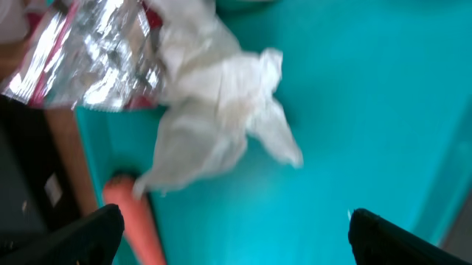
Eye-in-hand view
Q: If this photo were flipped vertically, would the carrot at pixel column 140, row 228 appear on the right or left side of the gripper?
A. right
B. left
A: B
Q: Pulling the teal tray at pixel column 372, row 95 to centre it in the picture: is the trailing edge its left or right side?
A. left
B. right
A: B
Q: If a spotlight crossed the photo starting at the right edge, would it light the foil wrapper at pixel column 92, row 67 after or before lighting the centre?
A. before
B. after
A: B
